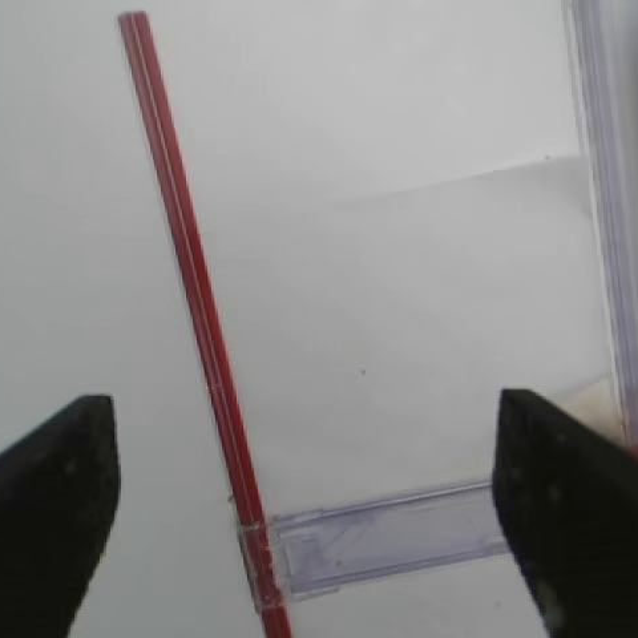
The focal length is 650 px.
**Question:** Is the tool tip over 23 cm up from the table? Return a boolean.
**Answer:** false

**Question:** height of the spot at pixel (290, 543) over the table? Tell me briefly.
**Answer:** Its height is 0.0 cm.

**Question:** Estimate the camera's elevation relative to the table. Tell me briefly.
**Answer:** The camera is at 25.7 cm.

